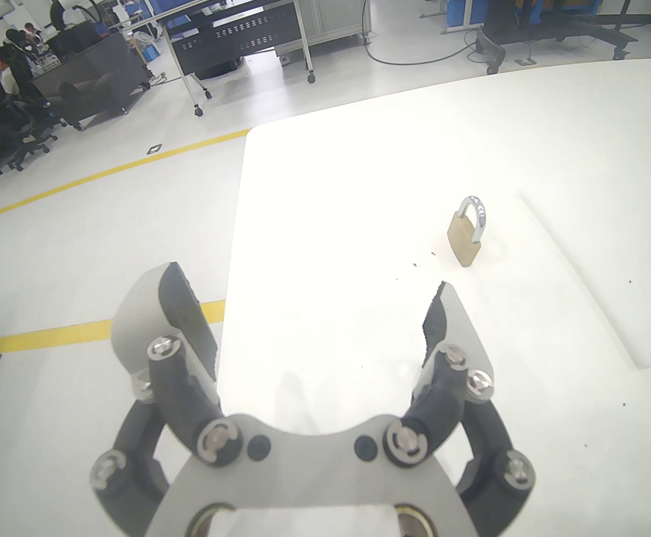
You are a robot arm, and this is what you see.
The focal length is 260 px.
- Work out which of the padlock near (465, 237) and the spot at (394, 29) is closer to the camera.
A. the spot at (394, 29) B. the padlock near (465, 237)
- B. the padlock near (465, 237)
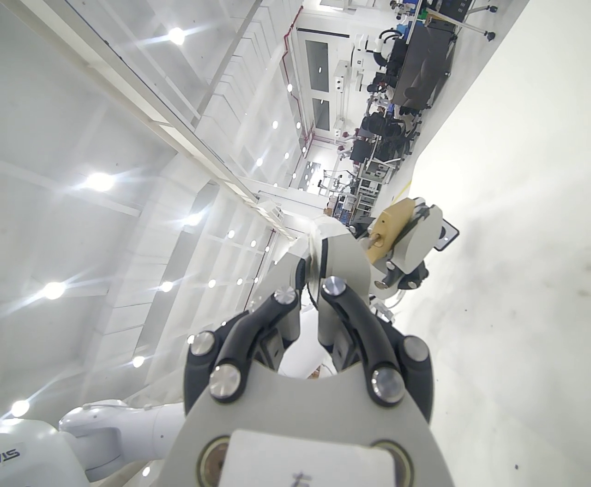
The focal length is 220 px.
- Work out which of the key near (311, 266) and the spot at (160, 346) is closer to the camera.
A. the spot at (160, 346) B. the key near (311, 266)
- B. the key near (311, 266)
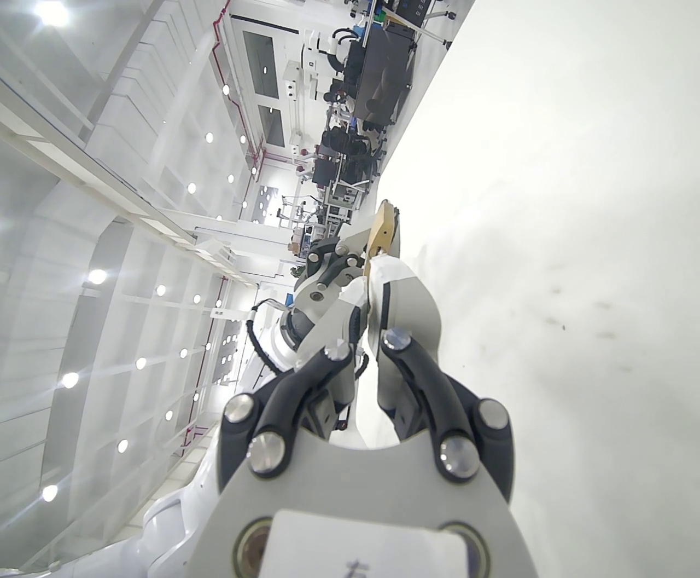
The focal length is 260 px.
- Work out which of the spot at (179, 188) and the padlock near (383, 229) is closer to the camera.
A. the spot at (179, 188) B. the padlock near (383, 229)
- B. the padlock near (383, 229)
